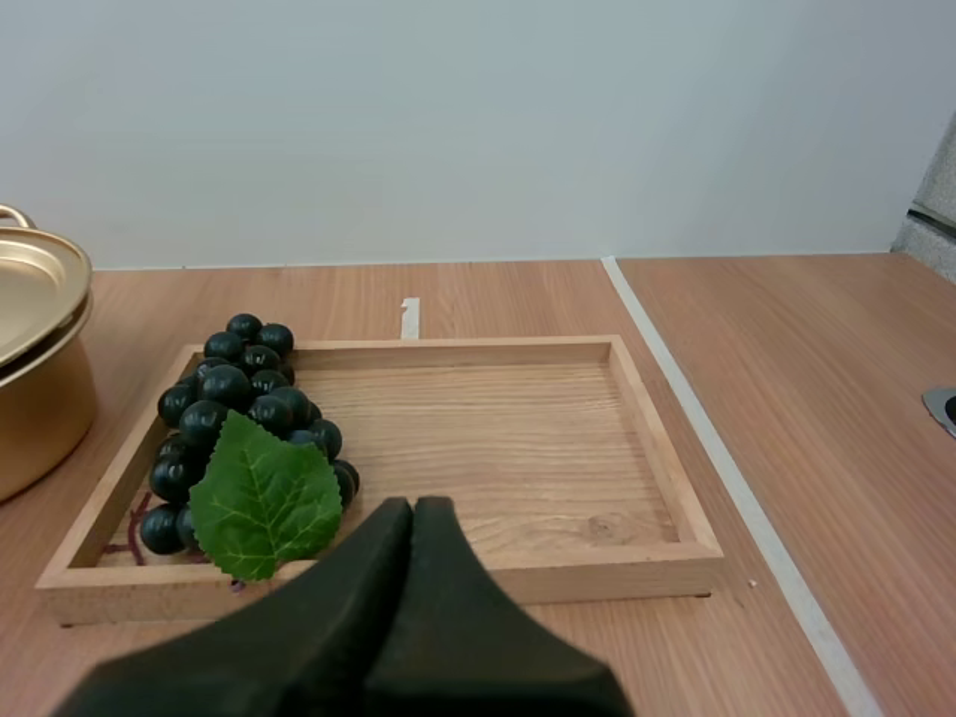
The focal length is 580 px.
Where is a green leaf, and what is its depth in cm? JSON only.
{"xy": [266, 501], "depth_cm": 21.7}
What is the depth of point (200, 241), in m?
0.46
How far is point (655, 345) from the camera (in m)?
0.39
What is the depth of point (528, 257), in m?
0.49
